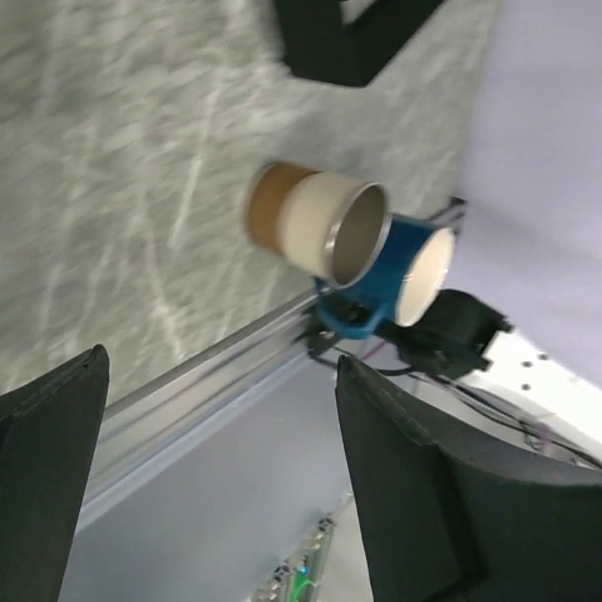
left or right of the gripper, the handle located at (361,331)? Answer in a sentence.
The handle located at (361,331) is positioned to the gripper's right.

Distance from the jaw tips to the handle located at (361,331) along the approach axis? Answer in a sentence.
Depth-wise, along the approach, the handle located at (361,331) lies in front of the fingers by 139 millimetres.

